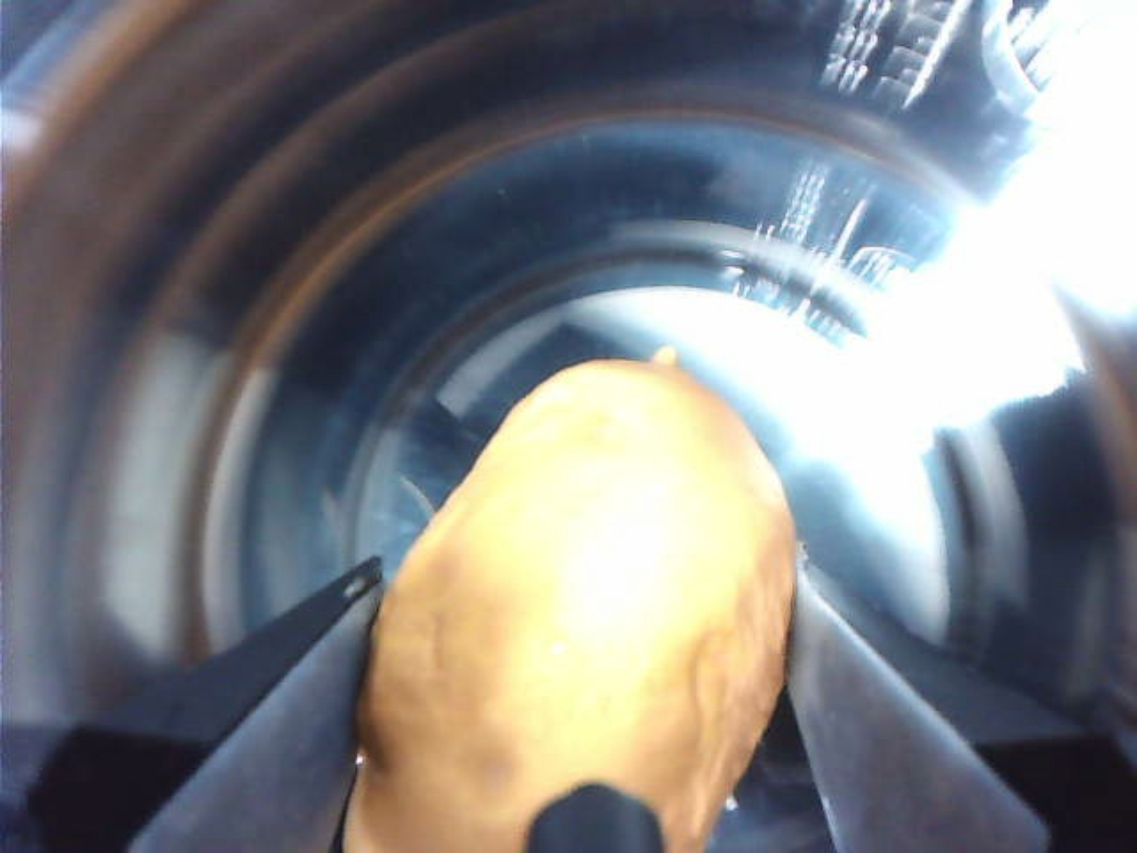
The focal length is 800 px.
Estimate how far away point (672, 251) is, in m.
0.18
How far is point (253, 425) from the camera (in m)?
0.16
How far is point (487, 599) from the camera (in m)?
0.10
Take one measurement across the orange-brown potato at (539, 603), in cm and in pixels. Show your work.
Physical size ~ 5.7 cm
Endpoints: (388, 589), (789, 627)
Size in the image = sqrt((789 - 388)**2 + (627 - 589)**2) = 403 px
